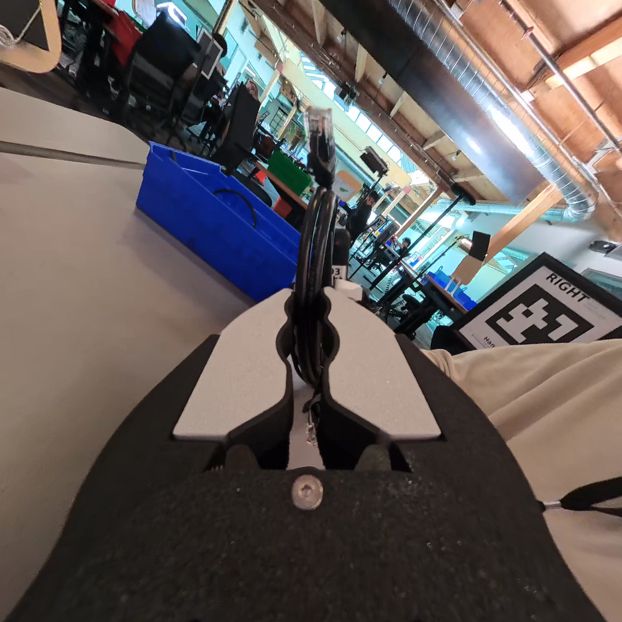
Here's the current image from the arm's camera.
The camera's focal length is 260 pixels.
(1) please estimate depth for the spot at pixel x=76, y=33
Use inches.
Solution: 141.5 inches
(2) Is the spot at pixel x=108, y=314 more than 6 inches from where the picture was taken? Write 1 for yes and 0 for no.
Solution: 1
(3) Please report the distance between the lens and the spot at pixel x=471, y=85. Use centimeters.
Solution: 293.3 centimeters
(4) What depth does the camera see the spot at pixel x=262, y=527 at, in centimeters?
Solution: 4.5 centimeters
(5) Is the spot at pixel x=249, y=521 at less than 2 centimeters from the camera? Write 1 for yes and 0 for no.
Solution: 0
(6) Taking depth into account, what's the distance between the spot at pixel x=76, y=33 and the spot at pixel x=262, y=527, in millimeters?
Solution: 6151 millimeters
